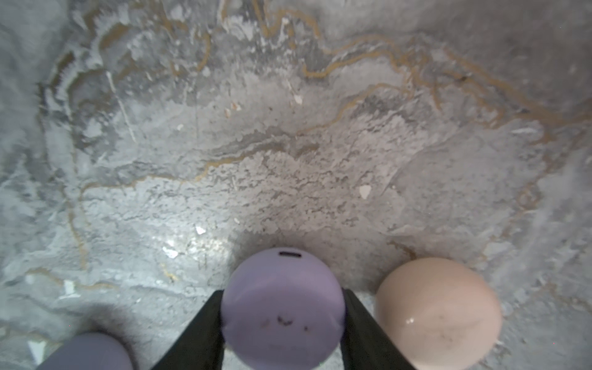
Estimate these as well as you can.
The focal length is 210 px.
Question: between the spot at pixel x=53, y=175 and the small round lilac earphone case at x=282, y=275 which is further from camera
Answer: Ranking the spot at pixel x=53, y=175 and the small round lilac earphone case at x=282, y=275 by depth, the farther comes out as the spot at pixel x=53, y=175.

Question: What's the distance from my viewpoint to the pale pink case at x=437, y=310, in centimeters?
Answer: The pale pink case at x=437, y=310 is at a depth of 8.2 cm.

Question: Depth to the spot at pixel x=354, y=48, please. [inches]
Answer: The distance between the lens and the spot at pixel x=354, y=48 is 3.1 in.

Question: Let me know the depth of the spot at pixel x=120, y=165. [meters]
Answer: The spot at pixel x=120, y=165 has a depth from the camera of 0.091 m.

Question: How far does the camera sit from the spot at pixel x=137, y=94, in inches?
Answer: The spot at pixel x=137, y=94 sits 3.3 in from the camera.

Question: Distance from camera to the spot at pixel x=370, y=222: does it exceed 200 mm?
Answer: No.

